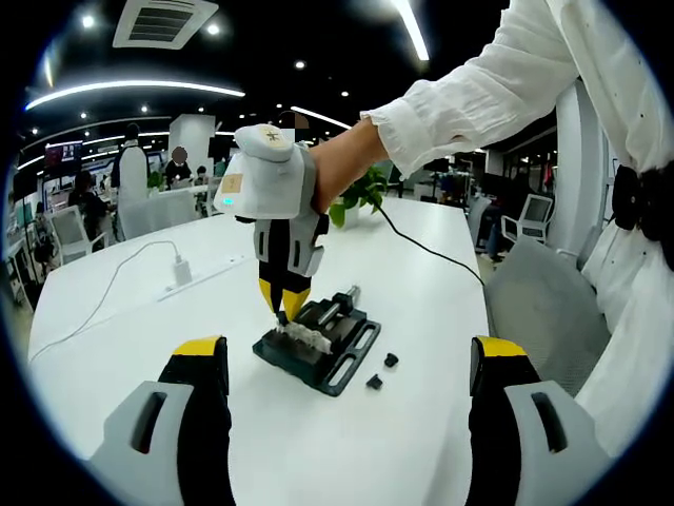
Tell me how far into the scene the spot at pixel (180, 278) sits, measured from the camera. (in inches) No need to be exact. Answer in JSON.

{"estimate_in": 15}

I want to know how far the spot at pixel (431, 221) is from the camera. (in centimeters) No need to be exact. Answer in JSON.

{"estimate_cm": 109}

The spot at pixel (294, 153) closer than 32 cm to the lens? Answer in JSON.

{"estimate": true}

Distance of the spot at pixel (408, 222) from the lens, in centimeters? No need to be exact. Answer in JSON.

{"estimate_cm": 102}

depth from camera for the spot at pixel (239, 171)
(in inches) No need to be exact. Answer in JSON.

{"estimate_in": 6}

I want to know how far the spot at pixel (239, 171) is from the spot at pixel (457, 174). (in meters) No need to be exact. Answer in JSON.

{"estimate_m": 4.82}

